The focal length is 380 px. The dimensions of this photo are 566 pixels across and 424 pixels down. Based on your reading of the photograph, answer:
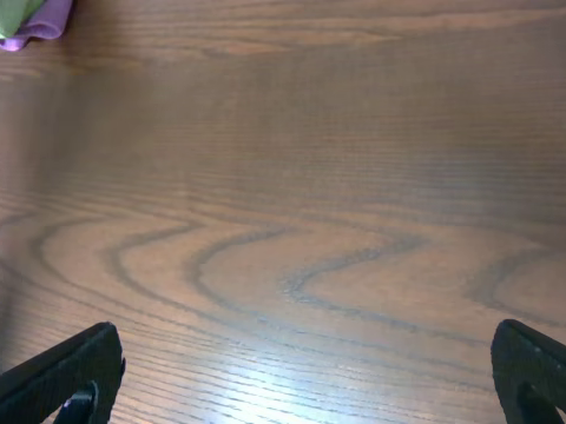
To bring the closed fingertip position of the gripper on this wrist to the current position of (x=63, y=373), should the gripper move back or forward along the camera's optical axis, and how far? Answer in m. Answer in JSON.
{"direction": "back", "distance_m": 0.017}

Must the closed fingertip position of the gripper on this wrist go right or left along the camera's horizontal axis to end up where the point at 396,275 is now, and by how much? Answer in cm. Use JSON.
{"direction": "right", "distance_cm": 8.0}

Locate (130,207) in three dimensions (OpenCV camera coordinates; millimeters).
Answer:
(-152, -4, 389)

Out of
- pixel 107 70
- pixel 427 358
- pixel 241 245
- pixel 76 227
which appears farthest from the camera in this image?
pixel 107 70

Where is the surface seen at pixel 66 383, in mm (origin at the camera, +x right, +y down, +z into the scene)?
(-44, 35, 79)

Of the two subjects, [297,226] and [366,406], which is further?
[297,226]

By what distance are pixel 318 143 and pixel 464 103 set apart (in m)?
0.12

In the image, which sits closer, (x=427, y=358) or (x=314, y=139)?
(x=427, y=358)

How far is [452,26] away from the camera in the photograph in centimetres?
31.2

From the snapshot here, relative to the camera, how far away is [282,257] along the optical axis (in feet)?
1.04

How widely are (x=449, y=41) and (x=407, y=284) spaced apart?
0.20 meters

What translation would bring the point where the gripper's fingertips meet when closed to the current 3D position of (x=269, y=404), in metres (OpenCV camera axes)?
(-0.014, 0.111, 0.194)

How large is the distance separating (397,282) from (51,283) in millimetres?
347

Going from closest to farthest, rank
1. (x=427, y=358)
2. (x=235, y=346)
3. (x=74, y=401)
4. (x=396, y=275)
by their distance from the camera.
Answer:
(x=74, y=401) → (x=427, y=358) → (x=396, y=275) → (x=235, y=346)

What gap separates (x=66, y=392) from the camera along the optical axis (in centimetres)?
8.0

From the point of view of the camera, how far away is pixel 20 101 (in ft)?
1.66

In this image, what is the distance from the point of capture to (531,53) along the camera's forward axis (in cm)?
28.3

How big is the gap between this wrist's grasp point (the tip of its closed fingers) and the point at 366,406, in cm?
20.4

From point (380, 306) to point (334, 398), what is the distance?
0.07 m

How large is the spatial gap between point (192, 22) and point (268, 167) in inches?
8.25

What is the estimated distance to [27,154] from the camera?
0.47 meters

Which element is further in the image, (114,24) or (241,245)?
(114,24)

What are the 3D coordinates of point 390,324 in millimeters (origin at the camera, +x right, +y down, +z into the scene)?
(78, 81, 271)

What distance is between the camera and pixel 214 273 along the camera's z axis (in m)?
0.34

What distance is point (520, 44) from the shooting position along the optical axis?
287mm

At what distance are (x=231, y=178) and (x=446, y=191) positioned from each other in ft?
0.61

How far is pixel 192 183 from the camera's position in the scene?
369mm
